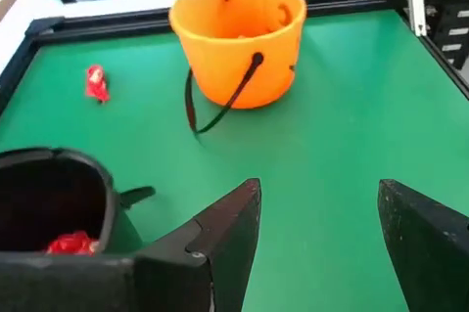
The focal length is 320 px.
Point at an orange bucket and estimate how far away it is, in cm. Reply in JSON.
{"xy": [236, 18], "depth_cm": 50.7}
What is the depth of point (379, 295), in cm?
30.9
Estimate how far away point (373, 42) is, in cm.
59.1
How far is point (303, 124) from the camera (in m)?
0.46
